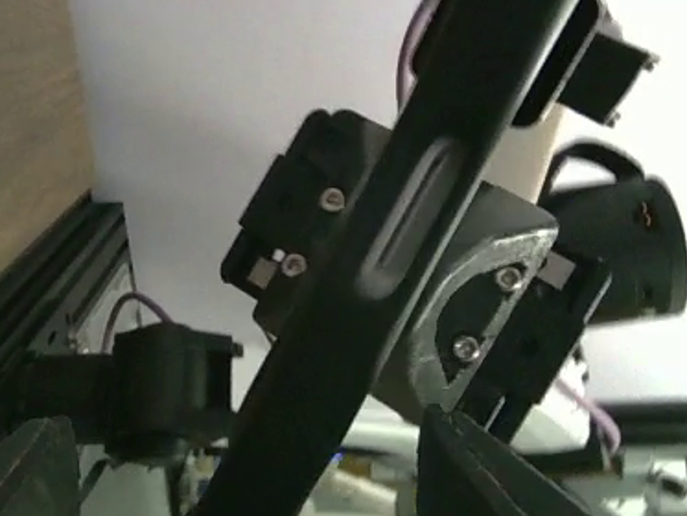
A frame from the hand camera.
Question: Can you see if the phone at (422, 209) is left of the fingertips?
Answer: Nope

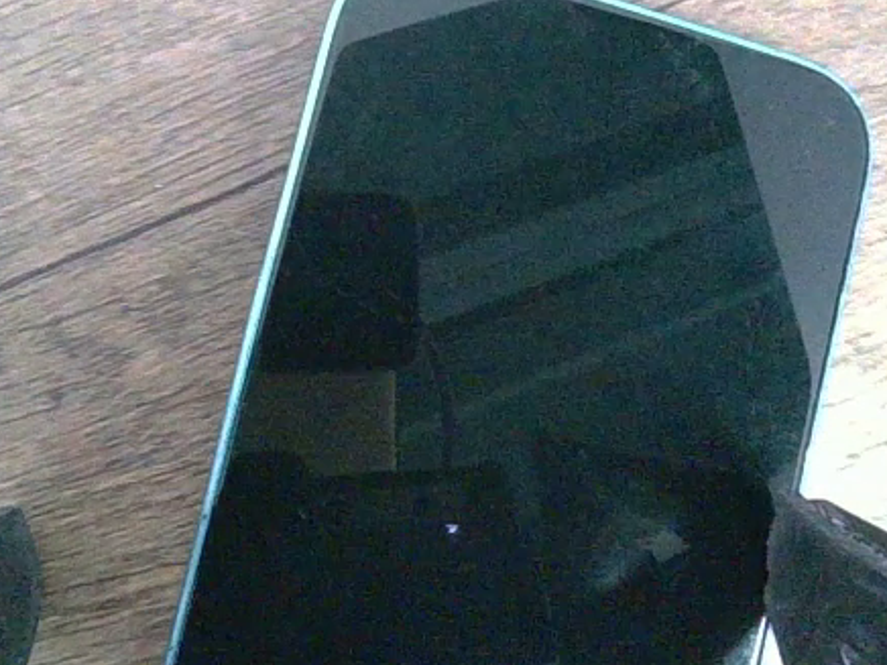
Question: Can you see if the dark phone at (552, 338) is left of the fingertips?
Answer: Nope

